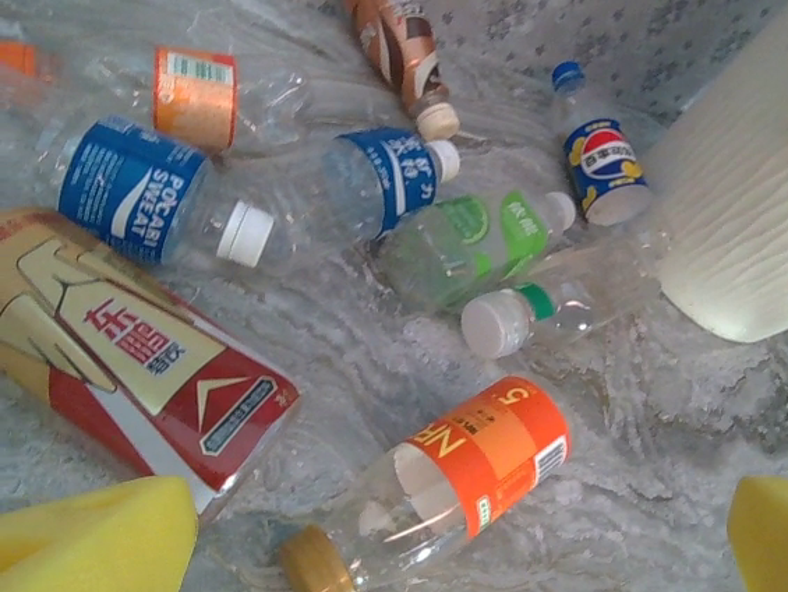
1. If a portrait-mode effect kept the foreground crisp and blurred the background, which of the red-and-cream bottle located at x=126, y=365 or the white cap located at x=493, y=326 would end up blurrier?
a: the red-and-cream bottle
b: the white cap
b
2. If someone said the red-and-cream bottle located at x=126, y=365 is nearer the camera than the white cap located at x=493, y=326, would they be right or wrong?
a: wrong
b: right
b
3. Does moving the red-and-cream bottle located at x=126, y=365 to the image centre require increasing its x-coordinate?
a: yes
b: no
a
4. A stop to keep the red-and-cream bottle located at x=126, y=365 from being dragged toward the gripper should go on which side of the red-and-cream bottle located at x=126, y=365, left or right, in the camera's view?
a: left
b: right
b
5. If I tell the robot to shift its gripper leftward in the camera frame, will that help it reach the blue Pocari bottle located at x=140, y=190?
a: no
b: yes
b
6. Suppose the orange-labelled bottle located at x=460, y=476 and the blue Pocari bottle located at x=140, y=190 switched positions. On which side of the blue Pocari bottle located at x=140, y=190 would the orange-labelled bottle located at x=460, y=476 then be, left or right?
a: right
b: left
b
